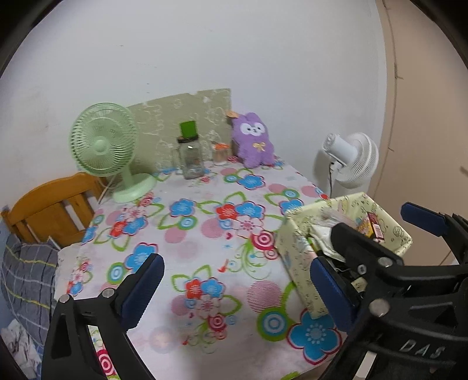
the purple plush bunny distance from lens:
23.4 in
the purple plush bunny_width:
4.6 in
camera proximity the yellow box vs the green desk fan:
the yellow box
